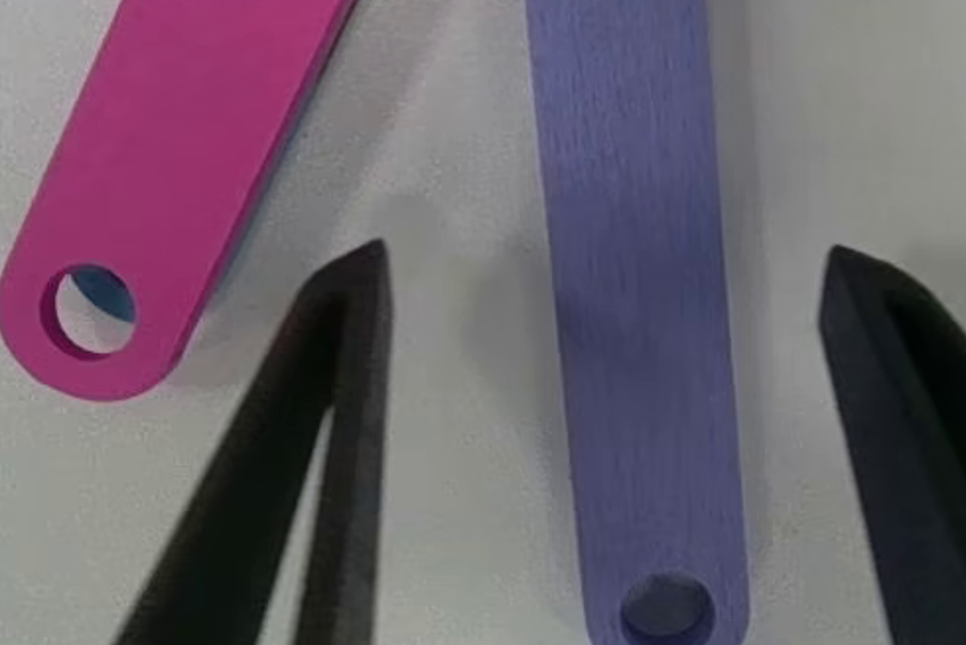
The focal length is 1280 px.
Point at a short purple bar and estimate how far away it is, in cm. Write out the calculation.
Position in the image: (637, 279)
Edge pixels: (550, 275), (727, 260)
Size in pixels = √((727 - 550)² + (275 - 260)²) = 178 px
Real size ≈ 1.8 cm
Distance = focal length · real size / size in pixels = 1280 · 1.8 / 178 = 12.9 cm
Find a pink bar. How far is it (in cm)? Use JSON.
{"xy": [245, 2], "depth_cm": 12.3}
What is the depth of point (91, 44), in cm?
13.4
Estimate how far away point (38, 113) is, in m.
0.14
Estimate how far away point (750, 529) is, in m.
0.14
